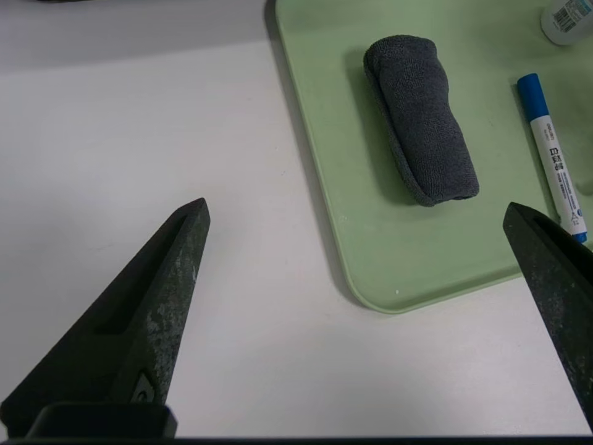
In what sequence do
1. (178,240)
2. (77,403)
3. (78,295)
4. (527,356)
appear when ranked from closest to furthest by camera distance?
1. (77,403)
2. (178,240)
3. (78,295)
4. (527,356)

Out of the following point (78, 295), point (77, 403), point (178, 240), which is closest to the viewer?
point (77, 403)

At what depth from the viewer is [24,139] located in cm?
27.2

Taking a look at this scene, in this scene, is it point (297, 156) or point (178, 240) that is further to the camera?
point (297, 156)

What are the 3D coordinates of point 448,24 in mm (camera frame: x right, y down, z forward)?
(131, -171, 334)

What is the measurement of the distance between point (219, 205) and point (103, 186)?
76 mm

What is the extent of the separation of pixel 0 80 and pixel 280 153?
190 millimetres

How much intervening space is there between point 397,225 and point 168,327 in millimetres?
226

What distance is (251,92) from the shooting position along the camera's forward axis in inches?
11.79

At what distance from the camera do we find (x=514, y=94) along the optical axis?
0.330m

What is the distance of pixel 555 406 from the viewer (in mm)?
284

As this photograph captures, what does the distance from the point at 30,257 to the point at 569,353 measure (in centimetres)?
28.6

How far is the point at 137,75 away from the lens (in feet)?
0.953

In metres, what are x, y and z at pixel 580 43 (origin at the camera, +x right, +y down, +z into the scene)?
(0.265, -0.167, 0.351)

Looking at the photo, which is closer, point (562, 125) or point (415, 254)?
point (415, 254)

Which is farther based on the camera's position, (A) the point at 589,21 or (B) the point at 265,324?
(A) the point at 589,21

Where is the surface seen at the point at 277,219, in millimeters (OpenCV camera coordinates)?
(-13, -2, 284)

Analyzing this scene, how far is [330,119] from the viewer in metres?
0.302

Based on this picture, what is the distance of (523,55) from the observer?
0.339 meters

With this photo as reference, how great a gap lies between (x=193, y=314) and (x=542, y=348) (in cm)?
26.1

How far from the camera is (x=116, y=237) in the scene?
10.53 inches

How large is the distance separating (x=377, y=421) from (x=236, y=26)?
0.305m

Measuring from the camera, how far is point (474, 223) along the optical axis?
0.988 ft
